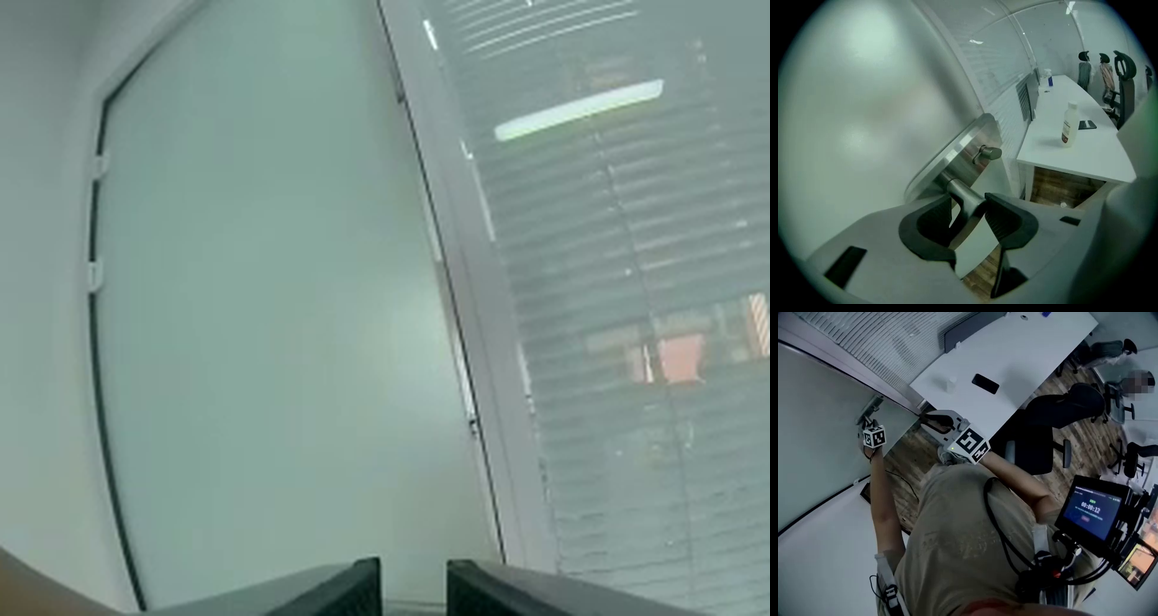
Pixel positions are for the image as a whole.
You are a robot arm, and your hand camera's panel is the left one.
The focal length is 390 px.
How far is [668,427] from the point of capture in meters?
0.315

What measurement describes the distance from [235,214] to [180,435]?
39.7 centimetres

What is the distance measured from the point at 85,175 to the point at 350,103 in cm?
81.5

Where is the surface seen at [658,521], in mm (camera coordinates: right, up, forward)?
(277, -209, 300)

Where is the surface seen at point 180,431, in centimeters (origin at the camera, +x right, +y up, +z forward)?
(-37.0, -21.4, 63.0)

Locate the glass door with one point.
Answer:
[273,350]

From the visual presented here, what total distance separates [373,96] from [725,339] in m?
0.532

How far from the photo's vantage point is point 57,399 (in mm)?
714

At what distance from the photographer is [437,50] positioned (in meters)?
0.501

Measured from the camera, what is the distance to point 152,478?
657 millimetres

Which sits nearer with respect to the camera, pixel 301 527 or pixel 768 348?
pixel 768 348

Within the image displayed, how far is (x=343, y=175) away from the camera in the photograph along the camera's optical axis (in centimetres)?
53.8

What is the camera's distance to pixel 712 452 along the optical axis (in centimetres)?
29.0

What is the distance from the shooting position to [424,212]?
474mm

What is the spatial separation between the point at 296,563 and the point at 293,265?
1.448 feet

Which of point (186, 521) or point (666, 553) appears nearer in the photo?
point (666, 553)

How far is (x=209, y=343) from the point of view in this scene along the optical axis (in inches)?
24.33

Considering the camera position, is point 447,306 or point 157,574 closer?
point 447,306
